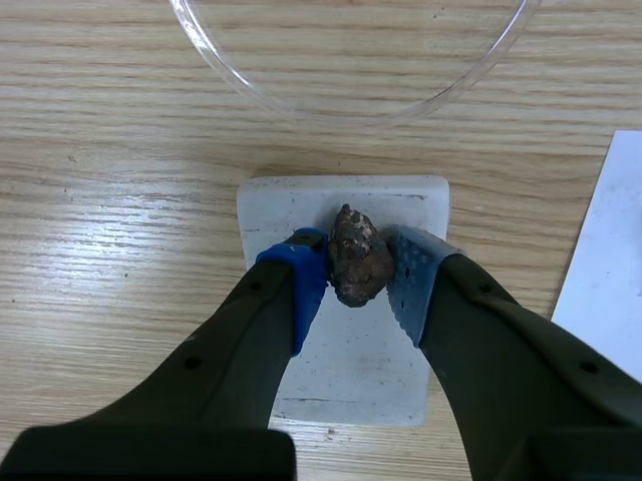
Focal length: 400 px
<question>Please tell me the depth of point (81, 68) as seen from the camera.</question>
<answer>10.5 centimetres</answer>
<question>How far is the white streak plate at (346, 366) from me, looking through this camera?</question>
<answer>13.2 centimetres</answer>
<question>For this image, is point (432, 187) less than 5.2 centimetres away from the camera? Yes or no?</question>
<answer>no</answer>
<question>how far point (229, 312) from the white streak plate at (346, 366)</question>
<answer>5.6 centimetres</answer>
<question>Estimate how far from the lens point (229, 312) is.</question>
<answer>9.1 centimetres</answer>
